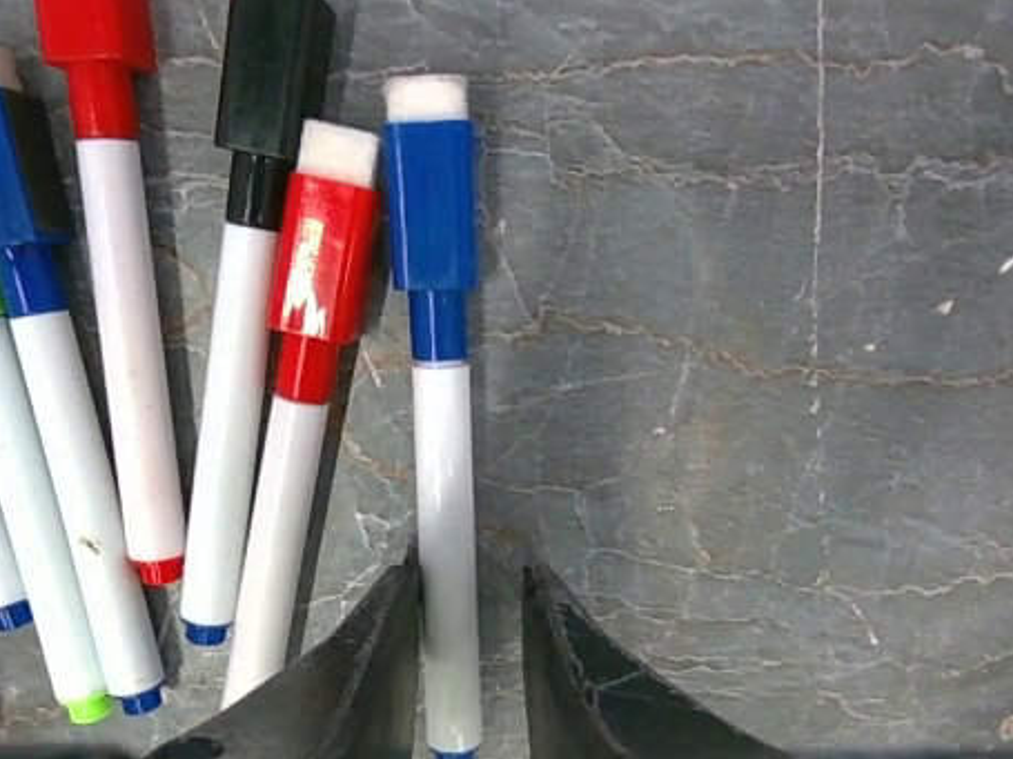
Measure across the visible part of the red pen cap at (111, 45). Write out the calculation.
Real size ≈ 1.5 cm
Opposite edges: (43, 54), (151, 41)
Apparent size = √((151 − 43)² + (54 − 41)²) = 109 px
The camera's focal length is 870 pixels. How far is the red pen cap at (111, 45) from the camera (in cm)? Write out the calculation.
Distance from the camera = focal length × real size / apparent size = 870 × 1.5 / 109 = 12.0 cm
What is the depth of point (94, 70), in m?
0.125
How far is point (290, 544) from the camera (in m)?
0.145
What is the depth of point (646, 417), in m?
0.144
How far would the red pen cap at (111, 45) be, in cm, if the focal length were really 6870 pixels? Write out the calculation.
Distance from the camera = focal length × real size / apparent size = 6870 × 1.5 / 109 = 94.5 cm
